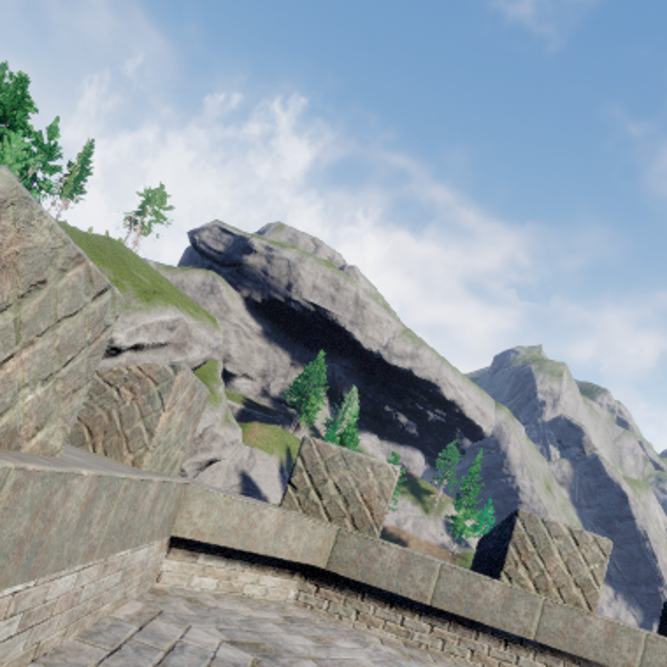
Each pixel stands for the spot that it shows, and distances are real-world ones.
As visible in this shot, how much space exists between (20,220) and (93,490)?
4.72 ft

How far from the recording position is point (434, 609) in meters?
6.54

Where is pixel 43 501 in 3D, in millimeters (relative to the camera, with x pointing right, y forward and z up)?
(-1257, 2355, -735)

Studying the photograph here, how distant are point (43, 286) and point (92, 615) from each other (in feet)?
7.81

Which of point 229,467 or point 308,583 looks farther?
point 229,467

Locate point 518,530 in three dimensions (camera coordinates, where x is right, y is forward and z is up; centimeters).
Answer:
(244, 710, -263)

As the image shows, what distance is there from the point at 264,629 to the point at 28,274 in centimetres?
401

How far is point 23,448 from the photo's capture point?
2637mm

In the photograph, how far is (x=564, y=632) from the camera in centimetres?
643

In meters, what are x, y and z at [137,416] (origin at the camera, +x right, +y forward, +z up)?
(-1.68, 4.76, -0.74)

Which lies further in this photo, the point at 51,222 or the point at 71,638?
the point at 71,638

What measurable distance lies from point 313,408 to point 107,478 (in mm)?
73221

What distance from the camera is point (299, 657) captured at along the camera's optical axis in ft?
14.4

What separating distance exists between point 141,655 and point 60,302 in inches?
89.5

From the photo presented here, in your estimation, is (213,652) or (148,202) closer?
(213,652)

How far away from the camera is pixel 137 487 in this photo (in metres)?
3.63

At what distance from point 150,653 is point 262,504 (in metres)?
2.71

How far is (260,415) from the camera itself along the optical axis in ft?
259

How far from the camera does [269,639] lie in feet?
15.1

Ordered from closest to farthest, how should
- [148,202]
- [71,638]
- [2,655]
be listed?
[2,655]
[71,638]
[148,202]

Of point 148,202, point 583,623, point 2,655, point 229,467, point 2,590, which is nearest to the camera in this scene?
point 2,590

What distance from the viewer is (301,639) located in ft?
16.3

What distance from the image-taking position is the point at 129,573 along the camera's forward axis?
413 centimetres
